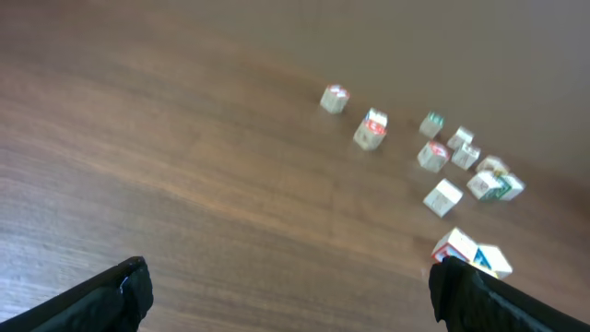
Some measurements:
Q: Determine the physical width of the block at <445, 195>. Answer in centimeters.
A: Around 4.0cm.
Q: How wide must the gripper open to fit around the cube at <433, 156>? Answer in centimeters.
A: Around 3.7cm.
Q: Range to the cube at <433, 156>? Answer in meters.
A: Around 0.451m.
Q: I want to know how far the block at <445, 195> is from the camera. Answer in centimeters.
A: Around 37.1cm.
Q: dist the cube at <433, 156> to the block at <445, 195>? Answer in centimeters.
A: Around 9.7cm.
